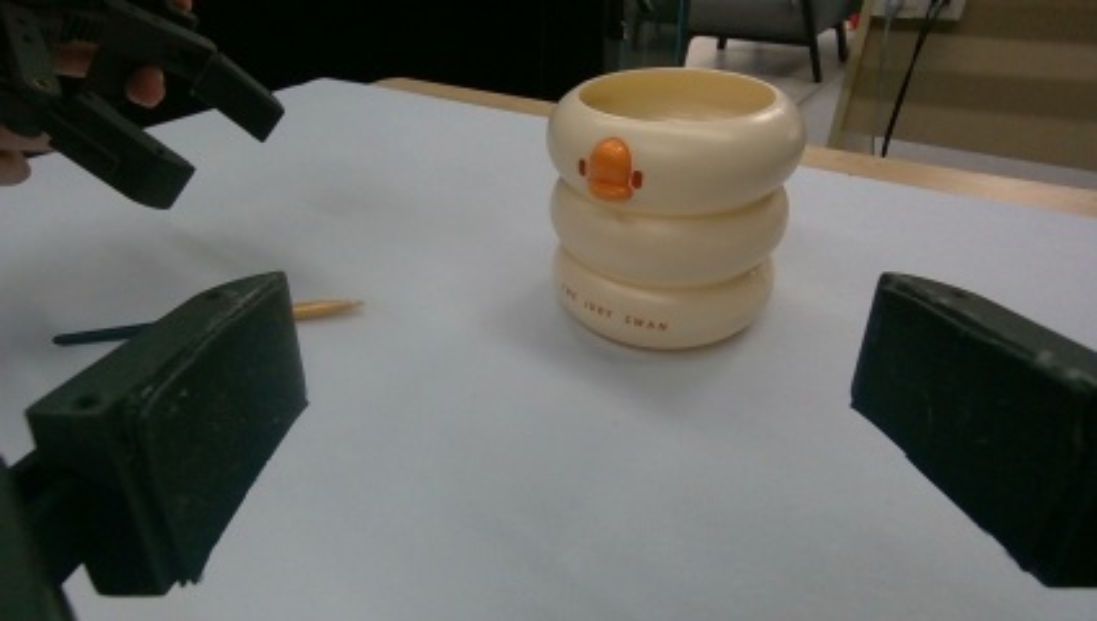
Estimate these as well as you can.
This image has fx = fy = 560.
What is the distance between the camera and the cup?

20.3 cm

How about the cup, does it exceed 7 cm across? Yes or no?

yes

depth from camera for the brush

6.9 cm

